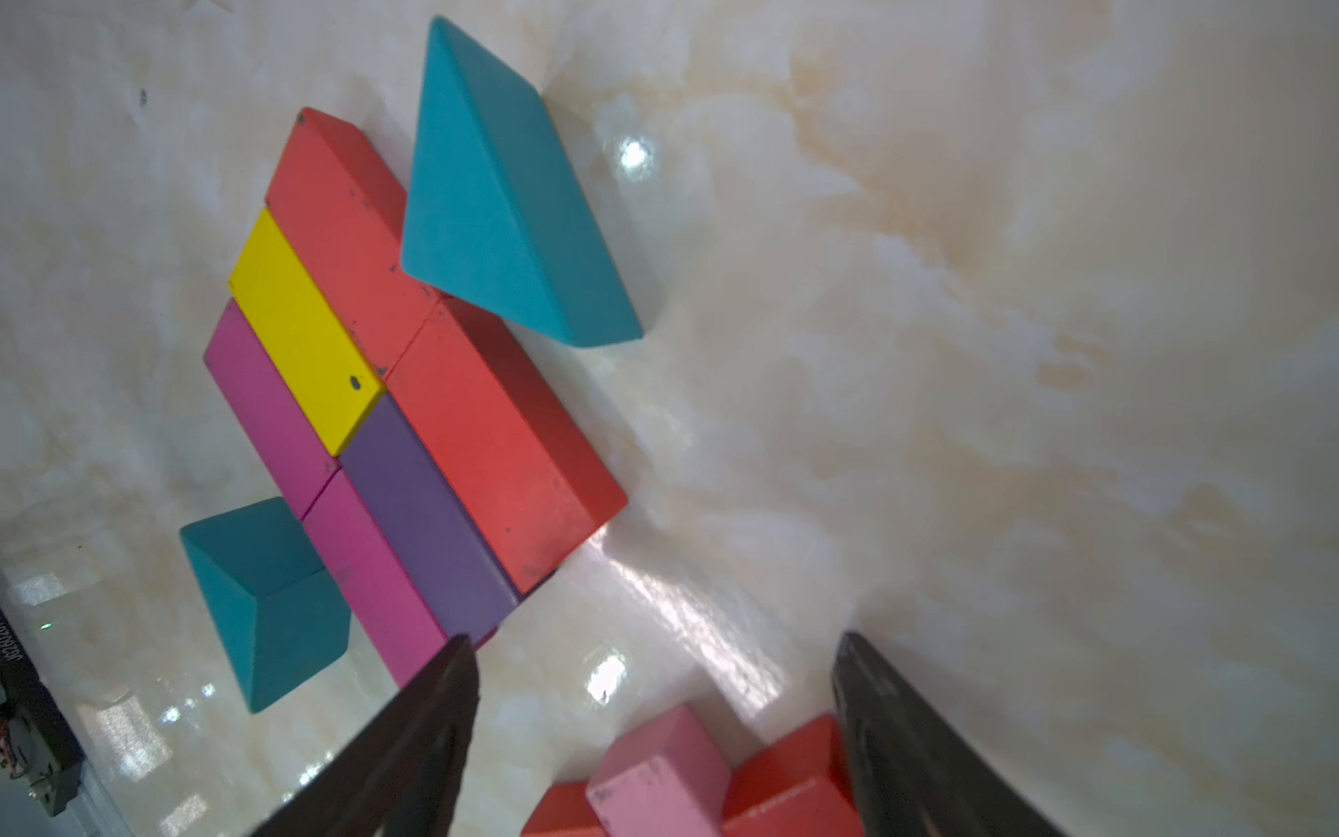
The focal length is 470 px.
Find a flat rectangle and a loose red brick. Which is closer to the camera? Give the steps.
Flat rectangle: pixel (406, 434), depth ≈ 11.6 cm
Loose red brick: pixel (789, 789), depth ≈ 9.2 cm
Comparison: 9.2 < 11.6
Closer: loose red brick
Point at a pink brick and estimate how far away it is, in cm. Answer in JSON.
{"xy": [660, 768], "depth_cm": 10.1}
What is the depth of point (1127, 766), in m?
0.080
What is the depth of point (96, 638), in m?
0.251
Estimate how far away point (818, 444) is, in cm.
9.3
